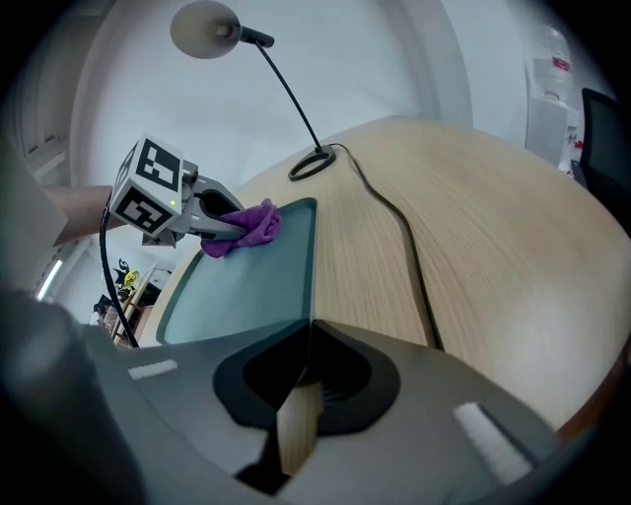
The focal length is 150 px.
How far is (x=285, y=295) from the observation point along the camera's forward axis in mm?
146

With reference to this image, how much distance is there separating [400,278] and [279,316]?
4.51 inches

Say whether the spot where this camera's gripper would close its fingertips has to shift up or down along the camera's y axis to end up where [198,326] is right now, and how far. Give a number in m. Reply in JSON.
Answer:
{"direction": "down", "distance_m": 0.052}

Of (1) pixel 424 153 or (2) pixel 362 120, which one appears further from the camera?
(2) pixel 362 120

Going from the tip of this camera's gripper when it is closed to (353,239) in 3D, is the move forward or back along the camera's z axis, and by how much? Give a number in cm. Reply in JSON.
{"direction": "forward", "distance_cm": 5.4}

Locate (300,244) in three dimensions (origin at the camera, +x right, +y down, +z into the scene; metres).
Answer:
(-0.020, -0.006, 0.184)

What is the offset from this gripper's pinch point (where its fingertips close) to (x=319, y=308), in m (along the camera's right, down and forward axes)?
(0.010, -0.001, 0.020)

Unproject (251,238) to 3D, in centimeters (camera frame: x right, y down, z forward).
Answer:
(-9.9, -1.7, 21.7)

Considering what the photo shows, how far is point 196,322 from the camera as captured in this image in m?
0.164

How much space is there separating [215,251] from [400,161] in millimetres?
361

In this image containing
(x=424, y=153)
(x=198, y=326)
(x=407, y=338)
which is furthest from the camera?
(x=424, y=153)

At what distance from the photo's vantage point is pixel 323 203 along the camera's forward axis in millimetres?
236

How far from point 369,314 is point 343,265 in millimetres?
54

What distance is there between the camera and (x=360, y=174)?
9.86 inches

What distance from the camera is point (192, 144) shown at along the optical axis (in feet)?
1.972

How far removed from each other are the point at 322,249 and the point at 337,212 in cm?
6.6

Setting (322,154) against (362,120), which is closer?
(322,154)

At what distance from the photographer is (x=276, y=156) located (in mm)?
668

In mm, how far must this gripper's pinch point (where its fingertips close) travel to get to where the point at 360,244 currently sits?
91

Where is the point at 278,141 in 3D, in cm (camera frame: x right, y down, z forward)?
(-18.6, -52.4, 62.1)

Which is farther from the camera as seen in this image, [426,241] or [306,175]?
[306,175]

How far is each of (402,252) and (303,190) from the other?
9.73 inches

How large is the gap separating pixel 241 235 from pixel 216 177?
81.6cm

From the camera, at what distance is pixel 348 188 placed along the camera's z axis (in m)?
0.236

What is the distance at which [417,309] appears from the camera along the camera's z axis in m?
0.089

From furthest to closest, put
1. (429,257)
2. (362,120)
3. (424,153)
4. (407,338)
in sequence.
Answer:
(362,120)
(424,153)
(429,257)
(407,338)

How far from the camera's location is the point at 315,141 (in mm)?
405
